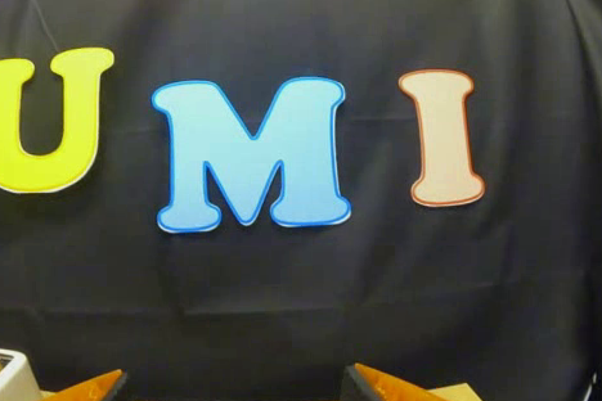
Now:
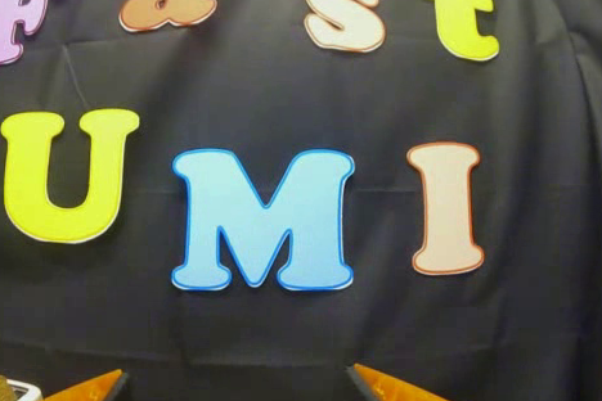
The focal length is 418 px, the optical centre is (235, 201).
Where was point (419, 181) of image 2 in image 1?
[414, 109]
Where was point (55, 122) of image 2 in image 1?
[26, 67]
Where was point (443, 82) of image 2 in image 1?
[431, 13]
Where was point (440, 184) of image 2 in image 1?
[435, 112]
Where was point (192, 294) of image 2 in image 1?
[181, 238]
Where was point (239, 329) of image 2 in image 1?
[234, 273]
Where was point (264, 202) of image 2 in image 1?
[252, 133]
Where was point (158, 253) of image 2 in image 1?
[142, 195]
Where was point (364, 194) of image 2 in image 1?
[357, 123]
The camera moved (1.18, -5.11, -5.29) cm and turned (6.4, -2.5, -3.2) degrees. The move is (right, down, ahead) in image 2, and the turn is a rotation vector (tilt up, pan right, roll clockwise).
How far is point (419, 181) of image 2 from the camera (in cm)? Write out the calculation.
Same point in image 1: (414, 109)
Lens distortion: too large to triangulate
Depth by eye ≈ 81.1 cm
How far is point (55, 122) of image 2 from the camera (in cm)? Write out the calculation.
Same point in image 1: (26, 67)
Lens distortion: too large to triangulate
Depth by eye ≈ 87.3 cm
